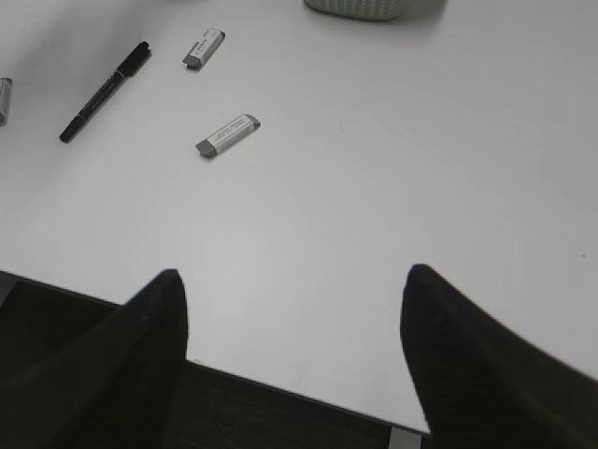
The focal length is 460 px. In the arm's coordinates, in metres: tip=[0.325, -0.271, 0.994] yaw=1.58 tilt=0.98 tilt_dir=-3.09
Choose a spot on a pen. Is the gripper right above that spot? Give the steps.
Pen: pixel (104, 91)
Spot straight below the gripper: (309, 417)
Offset right in the picture: about -0.192 m
Offset up in the picture: about 0.294 m
Picture right, in the arm's axes = (cos(yaw), sin(yaw)) = (cos(1.58), sin(1.58)) = (-0.009, 1.000)
Picture up, in the arm's axes = (-sin(yaw), cos(yaw)) = (-1.000, -0.009)
Move = offset right * picture right + offset up * picture up = -0.192 * (-0.009, 1.000) + 0.294 * (-1.000, -0.009) = (-0.292, -0.195) m
Goal = tip + move = (0.325, -0.271) + (-0.292, -0.195) = (0.033, -0.466) m
Distance to move = sqrt((-0.292)^2 + (-0.195)^2) = 0.351 m
Lined up (within 0.02 m)? 0.351 >= 0.02, so no
